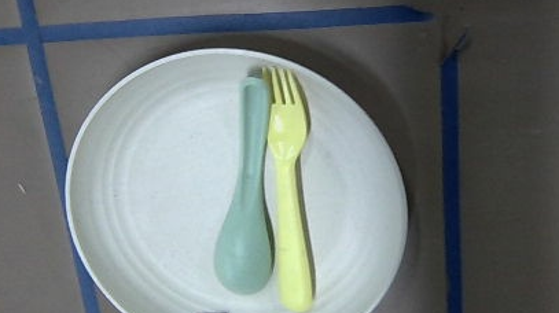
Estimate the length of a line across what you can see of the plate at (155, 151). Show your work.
True size: about 20.3 cm
Edges: (69, 163), (405, 244)
Size in the image = sqrt((405 - 69)^2 + (244 - 163)^2) = 346 px
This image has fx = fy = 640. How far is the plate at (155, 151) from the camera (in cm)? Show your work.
Depth = focal length * true size / size in the image = 640 * 20.3 / 346 = 37.5 cm
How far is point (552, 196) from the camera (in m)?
0.389
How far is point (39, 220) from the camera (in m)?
0.404
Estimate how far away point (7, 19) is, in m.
0.364
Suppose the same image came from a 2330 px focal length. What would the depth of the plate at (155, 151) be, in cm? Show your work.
Depth = focal length * true size / size in the image = 2330 * 20.3 / 346 = 136.7 cm
